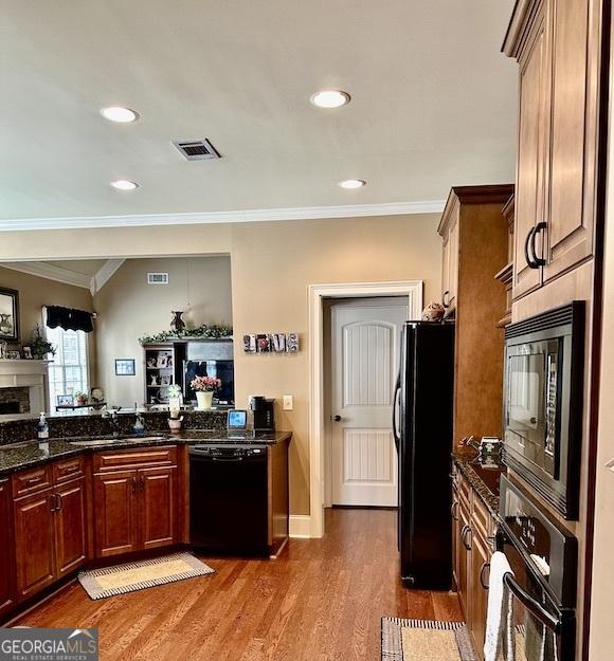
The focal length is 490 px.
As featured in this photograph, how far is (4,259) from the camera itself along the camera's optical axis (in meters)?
4.29

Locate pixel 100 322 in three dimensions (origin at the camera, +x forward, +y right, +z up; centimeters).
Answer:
(809, -341, 14)

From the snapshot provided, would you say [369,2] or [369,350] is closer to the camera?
[369,2]

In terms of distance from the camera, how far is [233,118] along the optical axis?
2.32 metres

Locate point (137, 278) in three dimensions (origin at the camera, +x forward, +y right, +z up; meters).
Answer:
(8.02, -2.78, 0.85)

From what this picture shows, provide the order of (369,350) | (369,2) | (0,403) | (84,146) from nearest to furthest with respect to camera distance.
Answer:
(369,2) < (84,146) < (369,350) < (0,403)

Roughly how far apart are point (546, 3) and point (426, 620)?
289 cm

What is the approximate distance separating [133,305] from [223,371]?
1997 mm

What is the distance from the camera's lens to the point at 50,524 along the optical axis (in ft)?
9.97

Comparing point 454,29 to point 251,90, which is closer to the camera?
point 454,29

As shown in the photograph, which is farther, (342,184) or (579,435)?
(342,184)

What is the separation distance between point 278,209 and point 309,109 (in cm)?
171

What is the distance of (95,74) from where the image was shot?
193cm

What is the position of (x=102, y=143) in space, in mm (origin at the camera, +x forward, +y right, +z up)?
(2598, -1085, 993)

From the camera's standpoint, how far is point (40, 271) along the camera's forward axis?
6871 mm

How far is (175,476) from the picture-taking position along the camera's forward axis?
3637 mm

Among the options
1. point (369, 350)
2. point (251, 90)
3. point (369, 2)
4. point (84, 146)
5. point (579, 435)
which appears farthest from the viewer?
point (369, 350)

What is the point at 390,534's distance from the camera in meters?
4.07

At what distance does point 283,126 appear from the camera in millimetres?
2410

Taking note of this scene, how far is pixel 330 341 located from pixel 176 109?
9.33ft

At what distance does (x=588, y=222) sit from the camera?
0.97 meters

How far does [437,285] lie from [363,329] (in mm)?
1028

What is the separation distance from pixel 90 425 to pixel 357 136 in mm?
3058
